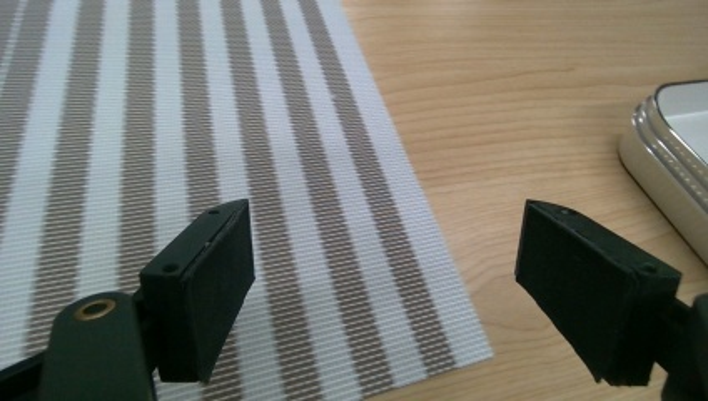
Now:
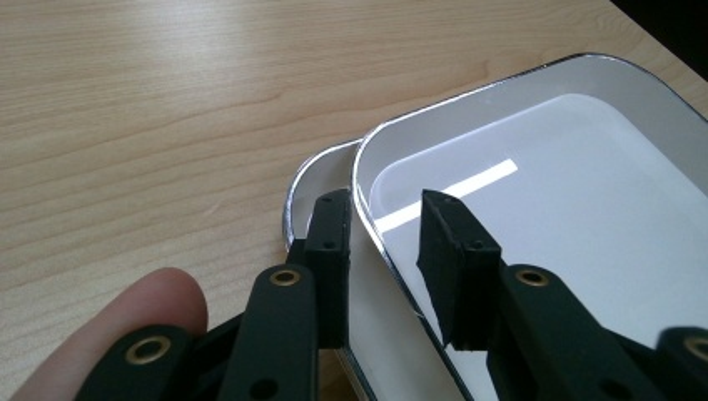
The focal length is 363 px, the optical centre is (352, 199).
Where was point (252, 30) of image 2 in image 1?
[541, 25]
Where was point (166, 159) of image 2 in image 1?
[523, 95]
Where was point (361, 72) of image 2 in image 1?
[620, 61]
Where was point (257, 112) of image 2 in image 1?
[564, 77]
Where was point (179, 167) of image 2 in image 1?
[531, 101]
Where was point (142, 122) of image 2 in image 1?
[502, 72]
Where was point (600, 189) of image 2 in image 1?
out of view
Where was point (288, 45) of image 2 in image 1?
[566, 38]
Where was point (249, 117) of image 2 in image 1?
[560, 79]
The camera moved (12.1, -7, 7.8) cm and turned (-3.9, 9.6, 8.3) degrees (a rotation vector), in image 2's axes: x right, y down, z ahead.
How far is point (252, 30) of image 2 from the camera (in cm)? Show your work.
Match in image 1: (541, 25)
Lens distortion: small
With the camera's turn undone = (541, 25) rotated by (3.9, -9.6, -8.3) degrees = (448, -15)
Parallax in x = 448 - 252 = 196 px
Pixels from centre = 448 - 352 = 96 px
Depth = (focal length * move right - pixels from centre * move ahead) / parallax = (363 * 12.1 - 96 * 7.8) / 196 = (4392.3 - 748.8) / 196 = 3643.5 / 196 = 18.6 cm
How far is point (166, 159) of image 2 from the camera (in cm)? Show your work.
Match in image 1: (523, 95)
Lens distortion: small
With the camera's turn undone = (523, 95) rotated by (3.9, -9.6, -8.3) degrees = (439, 56)
Parallax in x = 439 - 166 = 273 px
Pixels from centre = 439 - 352 = 87 px
Depth = (focal length * move right - pixels from centre * move ahead) / parallax = (363 * 12.1 - 87 * 7.8) / 273 = (4392.3 - 678.6) / 273 = 3713.7 / 273 = 13.6 cm
